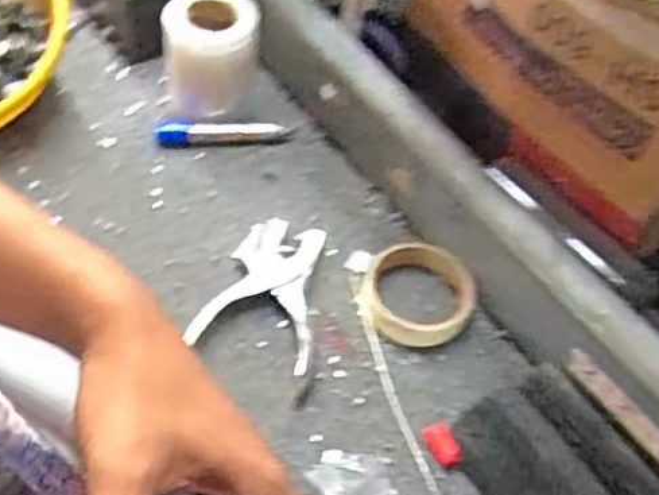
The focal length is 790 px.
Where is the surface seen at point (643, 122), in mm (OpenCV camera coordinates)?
(220, -87, 584)

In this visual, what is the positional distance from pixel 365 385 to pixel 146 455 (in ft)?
1.04

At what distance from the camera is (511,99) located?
27.35 inches

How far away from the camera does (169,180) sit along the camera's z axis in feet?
2.34

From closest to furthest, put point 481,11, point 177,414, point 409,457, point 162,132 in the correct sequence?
point 177,414 → point 409,457 → point 481,11 → point 162,132

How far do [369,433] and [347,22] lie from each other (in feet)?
1.25

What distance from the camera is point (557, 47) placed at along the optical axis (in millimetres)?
604

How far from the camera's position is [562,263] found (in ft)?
1.92

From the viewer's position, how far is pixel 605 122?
60.8 cm

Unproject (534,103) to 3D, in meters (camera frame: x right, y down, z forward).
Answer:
(0.166, -0.117, 0.672)

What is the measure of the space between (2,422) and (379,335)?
11.37 inches

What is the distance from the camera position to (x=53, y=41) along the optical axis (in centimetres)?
72.4

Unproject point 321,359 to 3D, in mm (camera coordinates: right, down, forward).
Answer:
(-7, 85, 602)

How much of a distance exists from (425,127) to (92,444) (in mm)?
441

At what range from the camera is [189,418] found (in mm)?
318

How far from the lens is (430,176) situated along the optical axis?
639mm

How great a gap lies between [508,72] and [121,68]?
14.71 inches

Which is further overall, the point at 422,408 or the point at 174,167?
the point at 174,167

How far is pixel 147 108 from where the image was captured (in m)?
0.75

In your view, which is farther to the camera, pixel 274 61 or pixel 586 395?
pixel 274 61

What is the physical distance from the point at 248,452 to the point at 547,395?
0.30 m

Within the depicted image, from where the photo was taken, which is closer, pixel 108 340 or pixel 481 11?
pixel 108 340

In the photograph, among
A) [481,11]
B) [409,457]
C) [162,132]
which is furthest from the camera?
[162,132]
